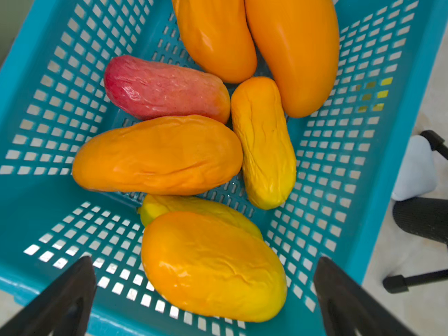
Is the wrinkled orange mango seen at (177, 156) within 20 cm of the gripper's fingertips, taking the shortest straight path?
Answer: Yes
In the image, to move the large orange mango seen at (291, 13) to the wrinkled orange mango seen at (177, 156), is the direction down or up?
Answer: down
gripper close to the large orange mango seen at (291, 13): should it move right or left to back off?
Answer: left
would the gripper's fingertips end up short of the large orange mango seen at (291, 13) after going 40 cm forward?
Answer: No
